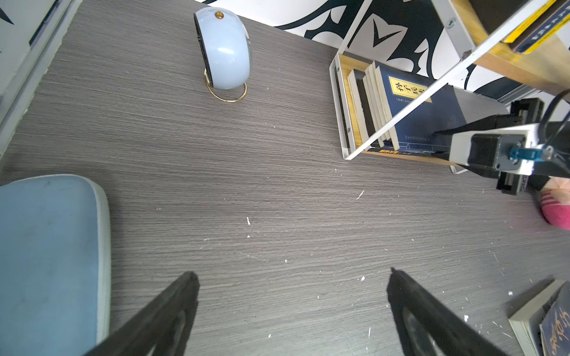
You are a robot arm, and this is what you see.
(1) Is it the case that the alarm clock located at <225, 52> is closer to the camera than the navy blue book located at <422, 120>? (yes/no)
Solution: Yes.
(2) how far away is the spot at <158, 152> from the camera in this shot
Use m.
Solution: It's about 0.248m away.
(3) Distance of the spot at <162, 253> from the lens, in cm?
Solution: Maybe 21.2cm.
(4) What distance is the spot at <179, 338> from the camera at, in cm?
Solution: The spot at <179, 338> sits about 7.6cm away.
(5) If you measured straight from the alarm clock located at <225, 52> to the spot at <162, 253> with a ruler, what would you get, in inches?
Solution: I'd say 8.8in.
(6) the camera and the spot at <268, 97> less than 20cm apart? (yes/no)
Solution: No.
